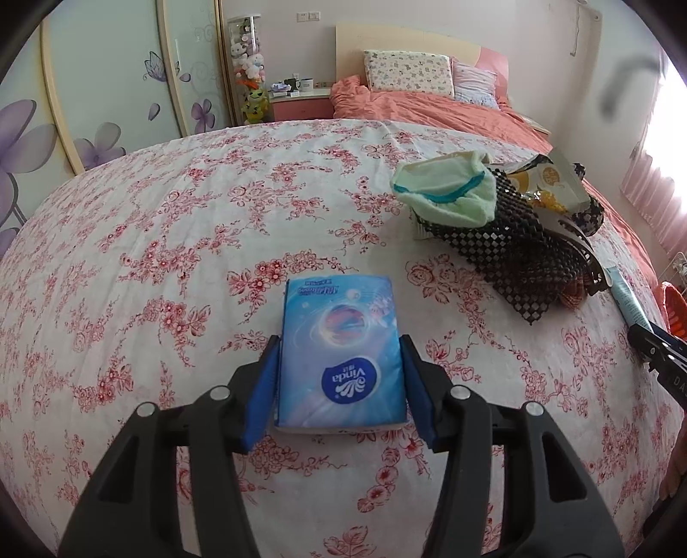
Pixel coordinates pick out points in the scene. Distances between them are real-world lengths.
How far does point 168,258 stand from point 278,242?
8.7 cm

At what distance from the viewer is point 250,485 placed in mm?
84

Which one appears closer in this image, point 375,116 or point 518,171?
point 518,171

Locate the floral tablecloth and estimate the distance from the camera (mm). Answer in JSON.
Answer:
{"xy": [172, 258], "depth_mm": 166}

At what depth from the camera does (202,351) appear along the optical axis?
0.406 feet

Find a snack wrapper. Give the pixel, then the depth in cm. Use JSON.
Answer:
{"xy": [554, 185], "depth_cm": 14.1}

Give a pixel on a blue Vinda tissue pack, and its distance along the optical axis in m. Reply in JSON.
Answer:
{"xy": [339, 335], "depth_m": 0.109}

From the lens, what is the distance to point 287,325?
112mm

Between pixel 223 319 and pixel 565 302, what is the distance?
217 mm

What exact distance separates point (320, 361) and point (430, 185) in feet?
0.38

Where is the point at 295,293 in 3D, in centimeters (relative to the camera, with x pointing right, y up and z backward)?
(-2.2, -0.6, -12.2)

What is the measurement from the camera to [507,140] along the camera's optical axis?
3.512 ft

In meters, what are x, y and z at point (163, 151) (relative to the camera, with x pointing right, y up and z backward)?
(-0.285, 0.207, -0.314)

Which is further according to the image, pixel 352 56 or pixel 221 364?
pixel 352 56

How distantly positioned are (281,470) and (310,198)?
0.19 m

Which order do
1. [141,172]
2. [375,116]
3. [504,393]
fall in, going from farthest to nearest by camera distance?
[375,116], [141,172], [504,393]

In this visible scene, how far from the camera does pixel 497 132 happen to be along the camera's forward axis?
113.3cm

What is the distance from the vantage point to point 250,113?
165.7 centimetres

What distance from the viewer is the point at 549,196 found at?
0.462 feet

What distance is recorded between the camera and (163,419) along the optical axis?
6.1 centimetres

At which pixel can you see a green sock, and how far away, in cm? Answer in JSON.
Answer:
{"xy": [447, 198], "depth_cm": 13.5}

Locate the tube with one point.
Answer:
(625, 296)
